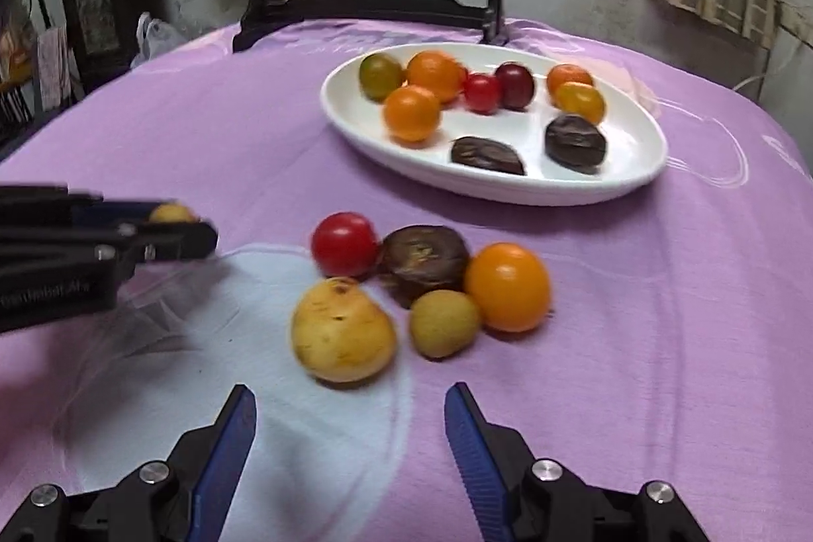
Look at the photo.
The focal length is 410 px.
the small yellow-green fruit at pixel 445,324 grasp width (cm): 2.8
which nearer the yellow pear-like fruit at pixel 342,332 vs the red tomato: yellow pear-like fruit
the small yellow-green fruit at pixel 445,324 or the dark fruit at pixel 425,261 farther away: dark fruit
